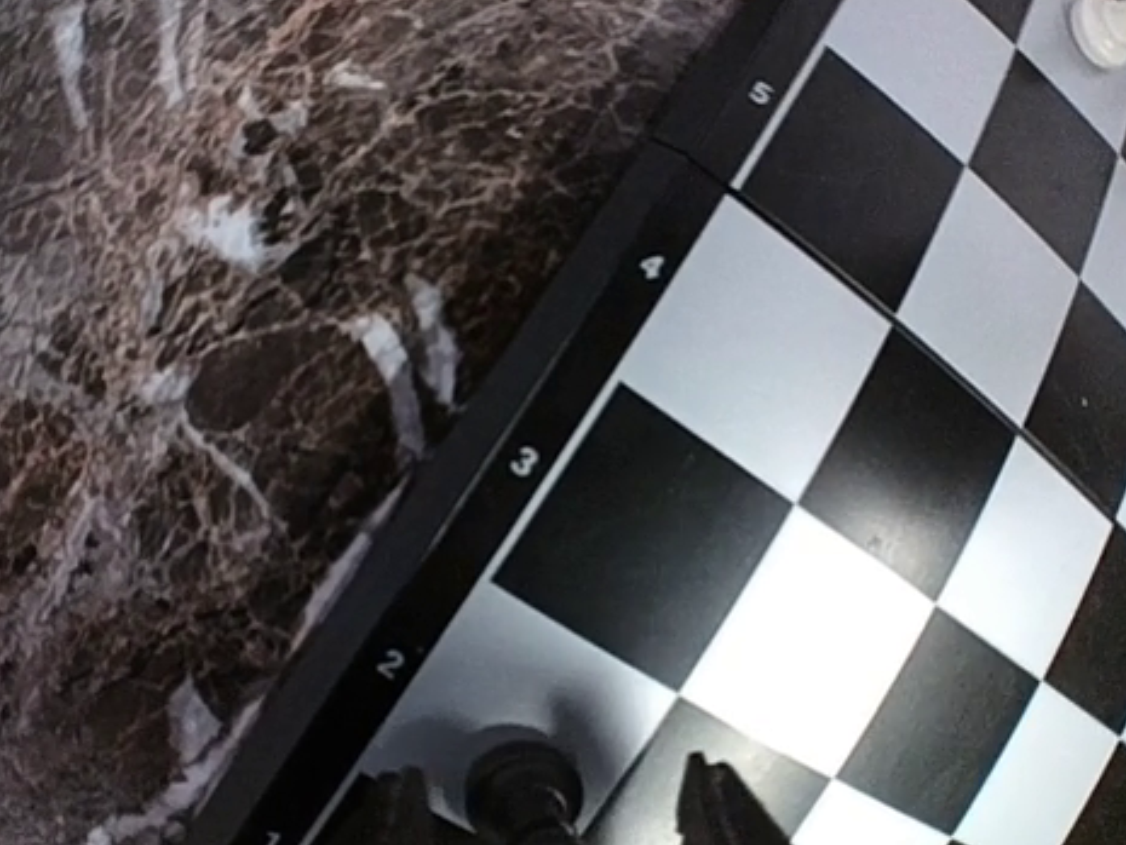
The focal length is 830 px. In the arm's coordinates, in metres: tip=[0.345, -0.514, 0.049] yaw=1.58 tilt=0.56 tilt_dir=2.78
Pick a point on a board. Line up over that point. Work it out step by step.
Board: pixel (887, 480)
Where the gripper would land: (556, 804)
Gap right in the picture ≈ 0.054 m
Gap up in the picture ≈ 0.039 m
Picture right, in the arm's axes = (cos(yaw), sin(yaw)) = (cos(1.58), sin(1.58)) = (-0.009, 1.000)
Picture up, in the arm's axes = (-sin(yaw), cos(yaw)) = (-1.000, -0.009)
Move = gap right · picture right + gap up · picture up = 0.054 · (-0.009, 1.000) + 0.039 · (-1.000, -0.009) = (-0.039, 0.054) m
Goal = tip + move = (0.345, -0.514) + (-0.039, 0.054) = (0.306, -0.460) m
Length of the move = √((-0.039)² + 0.054²) = 0.067 m
Lined up before the move (within 0.02 m)? 0.067 ≥ 0.02, so no
